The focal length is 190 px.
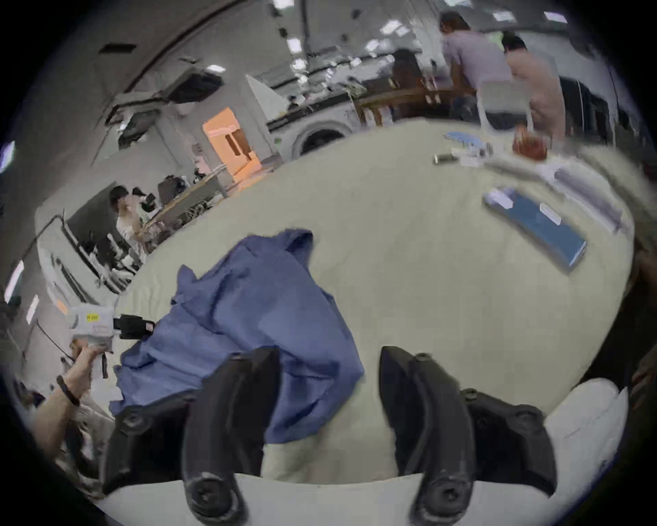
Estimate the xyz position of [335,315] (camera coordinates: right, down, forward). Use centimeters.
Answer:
(0.6, 4.5, 16.2)

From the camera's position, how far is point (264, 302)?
19.2 cm

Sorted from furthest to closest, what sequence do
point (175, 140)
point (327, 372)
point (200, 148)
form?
point (200, 148) → point (175, 140) → point (327, 372)

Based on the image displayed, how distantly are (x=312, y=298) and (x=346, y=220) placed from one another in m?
0.133

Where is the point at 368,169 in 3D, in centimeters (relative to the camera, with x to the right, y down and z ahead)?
(8.0, -19.0, 36.1)

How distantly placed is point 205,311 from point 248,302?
0.220 feet

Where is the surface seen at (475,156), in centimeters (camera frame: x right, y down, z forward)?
(27.5, -20.0, 25.9)

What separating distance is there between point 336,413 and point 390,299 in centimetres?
9.9

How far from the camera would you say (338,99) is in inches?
37.09

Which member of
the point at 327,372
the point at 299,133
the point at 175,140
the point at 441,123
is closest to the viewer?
the point at 327,372

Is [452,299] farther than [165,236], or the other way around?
[165,236]

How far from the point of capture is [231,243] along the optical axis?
0.380 metres

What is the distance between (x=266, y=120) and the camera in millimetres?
4650

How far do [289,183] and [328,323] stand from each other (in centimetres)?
46.6

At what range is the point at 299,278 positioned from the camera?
19.8cm

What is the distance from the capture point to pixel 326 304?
0.553 feet

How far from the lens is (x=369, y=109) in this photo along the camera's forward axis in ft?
3.350

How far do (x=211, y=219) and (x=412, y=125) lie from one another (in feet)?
2.754

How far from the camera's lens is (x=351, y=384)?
118 mm

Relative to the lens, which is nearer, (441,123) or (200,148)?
(441,123)

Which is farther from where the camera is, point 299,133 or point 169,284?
point 299,133

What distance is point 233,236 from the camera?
40.5 cm

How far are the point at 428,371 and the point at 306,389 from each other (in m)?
0.096
